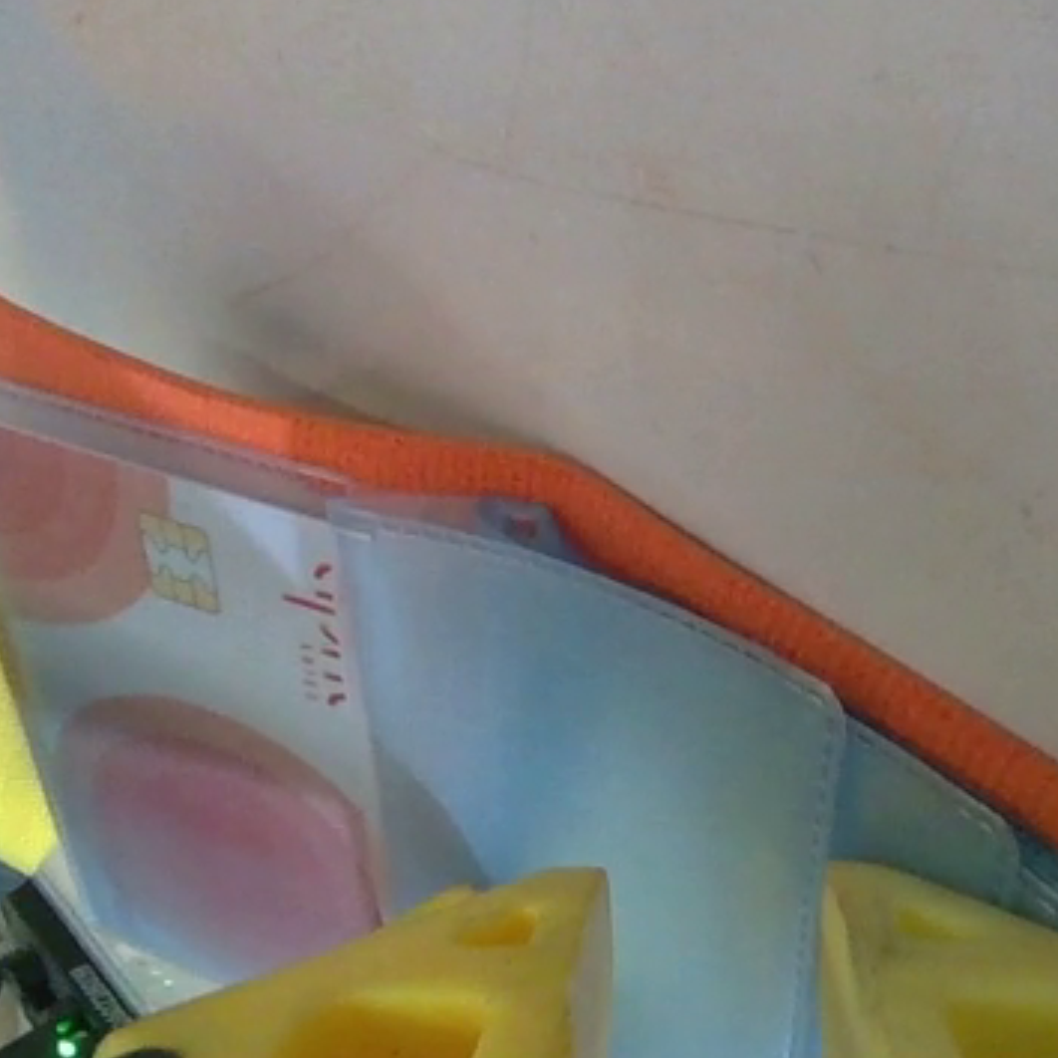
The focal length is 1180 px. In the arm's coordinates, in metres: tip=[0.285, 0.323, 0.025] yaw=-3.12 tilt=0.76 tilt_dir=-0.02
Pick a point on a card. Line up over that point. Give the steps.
Card: at (165, 653)
Spot straight below the gripper: (760, 885)
Error right in the picture ≈ -0.069 m
Error up in the picture ≈ 0.000 m
Picture right, in the arm's axes = (cos(yaw), sin(yaw)) = (cos(-3.12), sin(-3.12)) = (-1.000, -0.022)
Picture up, in the arm's axes = (-sin(yaw), cos(yaw)) = (0.022, -1.000)
Move = error right · picture right + error up · picture up = -0.069 · (-1.000, -0.022) + 0.000 · (0.022, -1.000) = (0.069, 0.002) m
Target = tip + move = (0.285, 0.323) + (0.069, 0.002) = (0.354, 0.325) m
Length of the move = √(0.069² + 0.002²) = 0.069 m
Lined up to begin with (within 0.02 m)? 0.069 ≥ 0.02, so no
